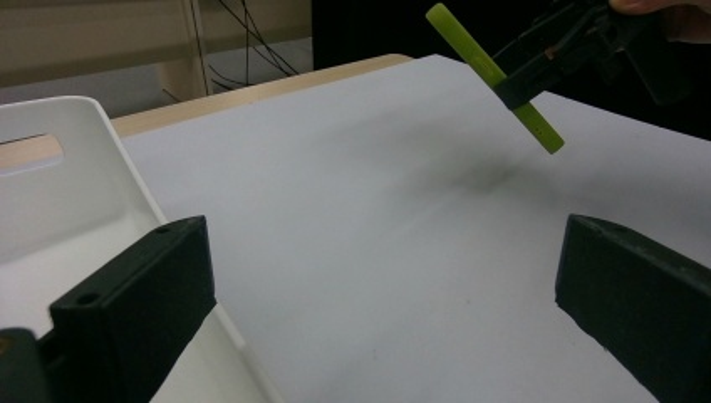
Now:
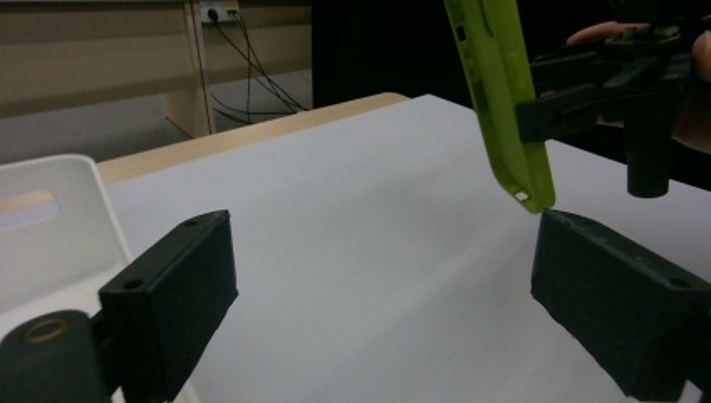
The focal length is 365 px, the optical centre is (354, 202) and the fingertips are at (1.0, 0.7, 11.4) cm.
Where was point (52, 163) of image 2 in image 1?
[57, 104]
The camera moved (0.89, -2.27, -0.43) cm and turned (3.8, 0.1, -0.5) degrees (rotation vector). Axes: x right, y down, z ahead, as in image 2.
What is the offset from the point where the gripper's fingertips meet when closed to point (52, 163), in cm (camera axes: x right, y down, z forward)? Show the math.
Match in image 1: (57, 104)
Lens distortion: small
Corrected for the turn = (57, 104) rotated by (-3.8, -0.1, 0.5) degrees = (61, 127)
Shift in y = 127 - 163 = -36 px
Pixels from centre = 127 - 202 = -75 px
Depth = (focal length * move down - pixels from centre * move ahead) / shift = (365 * (-2.27) - (-75) * (-0.43)) / (-36) = (-828.55 - 32.25) / (-36) = -860.8 / (-36) = 23.9 cm
Right of the camera ~ -20.0 cm
Down from the camera ~ -2.5 cm
From the fingertips = (right, down, depth) - fingertips = (-20.0, -2.5, 23.9) - (1.0, 0.7, 11.4) = (-21.0, -3.2, 12.5) cm
Between the fingers? no
